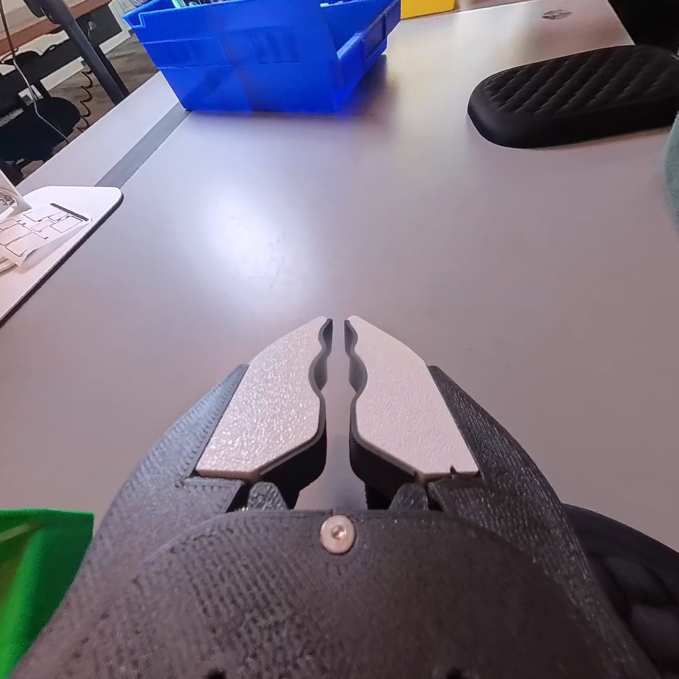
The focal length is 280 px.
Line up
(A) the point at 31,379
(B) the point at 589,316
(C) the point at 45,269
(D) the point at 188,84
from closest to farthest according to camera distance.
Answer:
(B) the point at 589,316 → (A) the point at 31,379 → (C) the point at 45,269 → (D) the point at 188,84

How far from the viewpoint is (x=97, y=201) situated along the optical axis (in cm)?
33.1

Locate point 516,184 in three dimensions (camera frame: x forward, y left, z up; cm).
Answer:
(23.7, -14.8, 12.9)

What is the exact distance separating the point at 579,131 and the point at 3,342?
52.1cm

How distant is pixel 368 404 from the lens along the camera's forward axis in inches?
3.19

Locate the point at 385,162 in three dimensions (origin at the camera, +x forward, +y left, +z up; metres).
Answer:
(0.286, -0.046, 0.178)

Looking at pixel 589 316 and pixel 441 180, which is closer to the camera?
pixel 589 316

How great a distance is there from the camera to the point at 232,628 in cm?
4.0

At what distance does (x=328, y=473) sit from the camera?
14.9cm

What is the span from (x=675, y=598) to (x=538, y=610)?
108mm

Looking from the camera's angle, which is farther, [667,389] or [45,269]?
[45,269]

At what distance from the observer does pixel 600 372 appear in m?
0.15

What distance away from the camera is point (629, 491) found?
126 millimetres

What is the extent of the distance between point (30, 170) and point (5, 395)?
234.2 cm

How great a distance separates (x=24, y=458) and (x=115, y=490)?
0.249 ft

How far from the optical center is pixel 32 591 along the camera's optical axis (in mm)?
99

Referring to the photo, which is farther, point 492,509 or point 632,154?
point 632,154

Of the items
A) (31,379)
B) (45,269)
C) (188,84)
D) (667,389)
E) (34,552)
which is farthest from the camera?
(188,84)

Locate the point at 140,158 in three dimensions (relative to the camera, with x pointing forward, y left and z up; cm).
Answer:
(38.0, 26.5, 24.1)

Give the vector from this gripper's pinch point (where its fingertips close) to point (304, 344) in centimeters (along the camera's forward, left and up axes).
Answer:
(-3.8, 1.3, -1.1)

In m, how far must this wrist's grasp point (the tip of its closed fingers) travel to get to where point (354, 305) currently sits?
0.06

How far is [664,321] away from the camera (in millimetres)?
161

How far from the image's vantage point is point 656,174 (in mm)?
217

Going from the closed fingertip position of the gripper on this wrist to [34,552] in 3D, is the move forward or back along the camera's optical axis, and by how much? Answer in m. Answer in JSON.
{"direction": "back", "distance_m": 0.040}

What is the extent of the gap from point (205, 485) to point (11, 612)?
104 millimetres

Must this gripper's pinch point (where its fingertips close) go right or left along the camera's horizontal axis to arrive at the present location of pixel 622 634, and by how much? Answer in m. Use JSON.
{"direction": "right", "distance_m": 0.043}

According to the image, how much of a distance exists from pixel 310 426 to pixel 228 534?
0.097 feet
